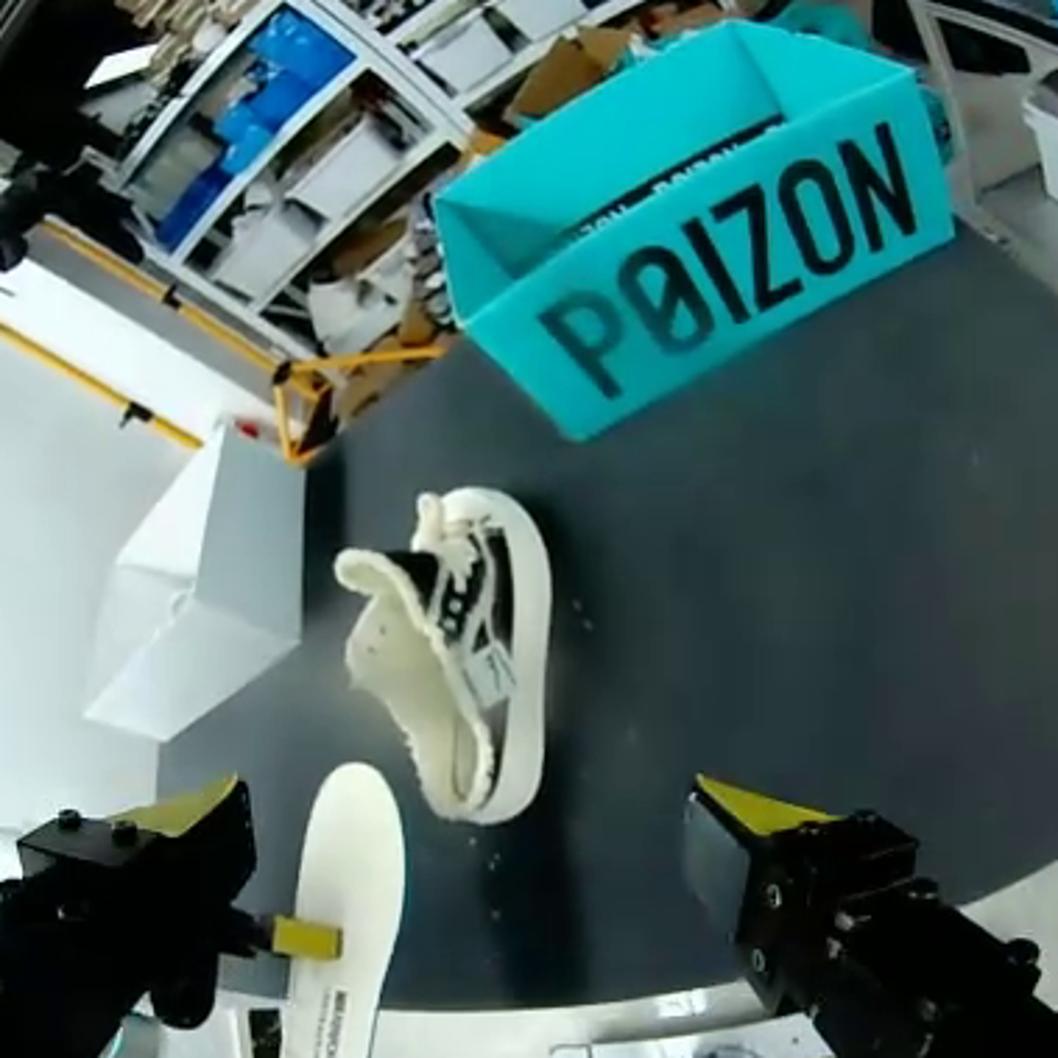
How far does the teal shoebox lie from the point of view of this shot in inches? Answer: 12.6
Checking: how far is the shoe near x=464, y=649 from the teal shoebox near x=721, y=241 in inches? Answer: 12.7
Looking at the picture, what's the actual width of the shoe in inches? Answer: 5.6
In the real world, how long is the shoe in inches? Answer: 9.4
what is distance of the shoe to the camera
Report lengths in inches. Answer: 14.6
